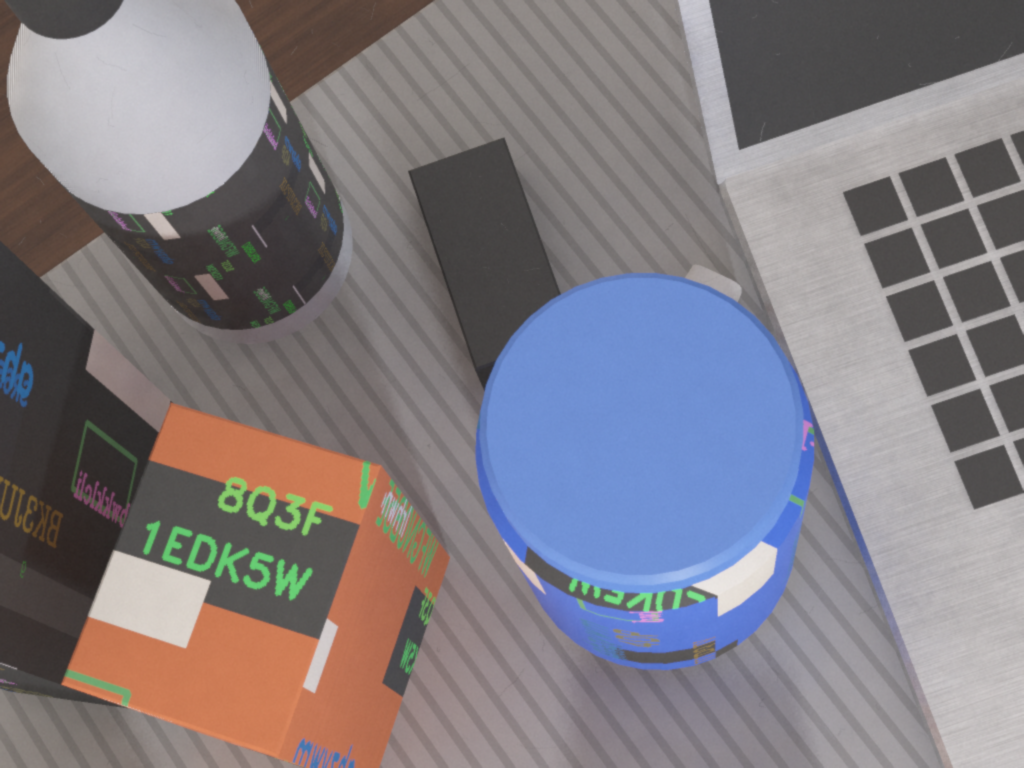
Prompt: In this image, which is closer: the box near x=485, y=246 or the jar near x=647, y=467?
Response: jar

Prompt: From where this photo was taken, how far away is the spot at x=615, y=261, in meters?
Response: 0.584

Prompt: What distance separates the box near x=485, y=246 from the jar near x=647, y=467, in meters?
Response: 0.160

Prompt: Range to the spot at x=520, y=549, in meters?
Response: 0.441

Prompt: Check: the spot at x=367, y=206 nearer than 0.44 m to camera? Write 1 for yes and 0 for no.
Response: 0

Prompt: From the camera's viewpoint, is the spot at x=779, y=439 closer in than the spot at x=832, y=355? Write 1 for yes and 0 for no.
Response: 1

Prompt: How far is the spot at x=367, y=206 located from the spot at x=351, y=366, in meters?
Response: 0.057

